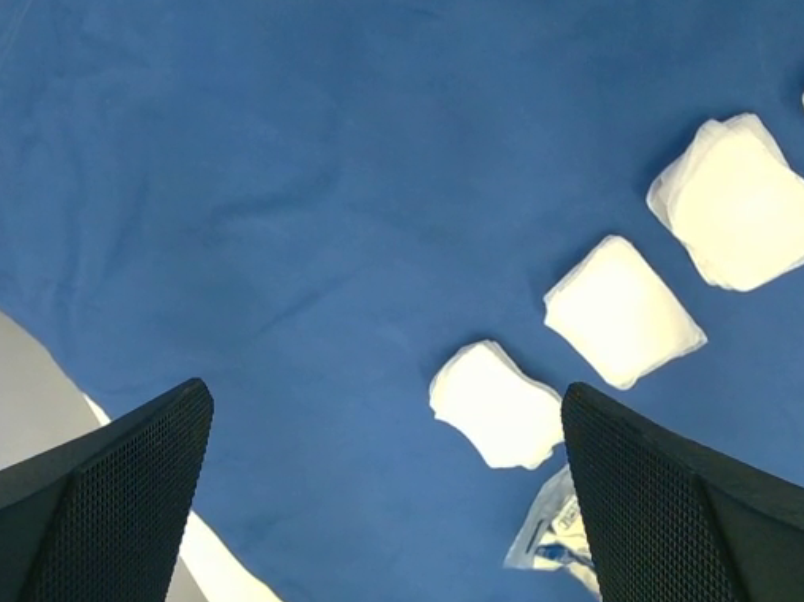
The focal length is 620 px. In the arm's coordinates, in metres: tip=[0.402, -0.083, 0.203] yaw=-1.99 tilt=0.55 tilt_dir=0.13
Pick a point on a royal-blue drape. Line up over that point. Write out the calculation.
Royal-blue drape: at (270, 157)
Going straight down, the gripper lands at: (502, 211)
Error right in the picture ≈ -0.126 m
Error up in the picture ≈ 0.020 m
Picture right, in the arm's axes = (cos(yaw), sin(yaw)) = (cos(-1.99), sin(-1.99)) = (-0.407, -0.913)
Picture up, in the arm's axes = (-sin(yaw), cos(yaw)) = (0.913, -0.407)
Move = error right × picture right + error up × picture up = -0.126 × (-0.407, -0.913) + 0.020 × (0.913, -0.407) = (0.070, 0.107) m
Goal = tip + move = (0.402, -0.083) + (0.070, 0.107) = (0.472, 0.024) m
Distance to move = √(0.070² + 0.107²) = 0.128 m
Lined up to begin with (within 0.02 m)? 0.128 ≥ 0.02, so no
